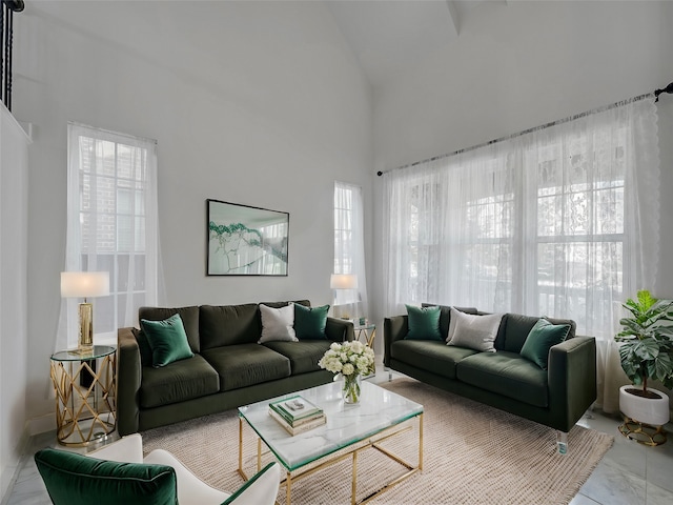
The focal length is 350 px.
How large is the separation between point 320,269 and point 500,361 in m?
2.51

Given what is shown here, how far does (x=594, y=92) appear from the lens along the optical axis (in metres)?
3.19

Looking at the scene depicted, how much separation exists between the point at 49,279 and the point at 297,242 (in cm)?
252

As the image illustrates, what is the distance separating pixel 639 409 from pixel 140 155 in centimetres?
469

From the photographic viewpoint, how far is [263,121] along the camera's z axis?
4.24 metres

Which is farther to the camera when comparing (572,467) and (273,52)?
(273,52)

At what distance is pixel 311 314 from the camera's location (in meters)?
3.83

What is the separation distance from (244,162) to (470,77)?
9.41 feet

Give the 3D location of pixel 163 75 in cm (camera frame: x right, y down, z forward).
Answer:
(-174, -178, 350)

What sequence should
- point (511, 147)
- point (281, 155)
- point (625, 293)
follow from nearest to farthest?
1. point (625, 293)
2. point (511, 147)
3. point (281, 155)

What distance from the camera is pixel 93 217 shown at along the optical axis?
3076 millimetres

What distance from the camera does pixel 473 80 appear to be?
13.5 ft

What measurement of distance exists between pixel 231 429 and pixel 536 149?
3.83 m

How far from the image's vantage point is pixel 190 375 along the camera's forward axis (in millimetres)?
2674

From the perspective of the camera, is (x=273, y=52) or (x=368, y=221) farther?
(x=368, y=221)

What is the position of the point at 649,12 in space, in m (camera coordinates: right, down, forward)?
(2.60, -1.99, 2.88)

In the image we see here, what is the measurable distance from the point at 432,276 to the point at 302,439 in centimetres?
306

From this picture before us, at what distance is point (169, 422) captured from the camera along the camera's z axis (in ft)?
8.46

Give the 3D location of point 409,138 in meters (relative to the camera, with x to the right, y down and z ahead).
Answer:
(1.02, -1.60, 4.86)

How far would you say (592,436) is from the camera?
2633mm

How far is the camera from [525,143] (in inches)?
142

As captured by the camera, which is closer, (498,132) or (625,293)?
(625,293)

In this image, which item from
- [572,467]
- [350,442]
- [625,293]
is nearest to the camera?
[350,442]
